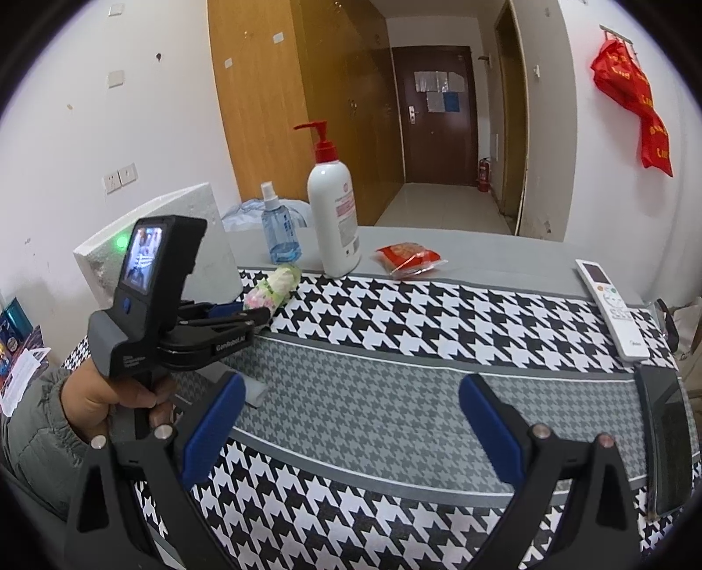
From the look of it, the surface at (388,120) is 100.2 inches from the camera.
From where the picture was taken, the surface at (453,217) is about 93.0 inches away.
The surface at (158,216) has a depth from the camera of 5.9 inches.
The z-distance from the camera to the surface at (425,313) is 10.9 inches.
Between the surface at (288,408) and the surface at (233,108), the more distant from the lens is the surface at (233,108).
distance from the surface at (288,408) to the surface at (425,313) is roughly 6.6 inches
Taking depth into account, the surface at (453,217) and the surface at (233,108) are 81.9 inches apart.
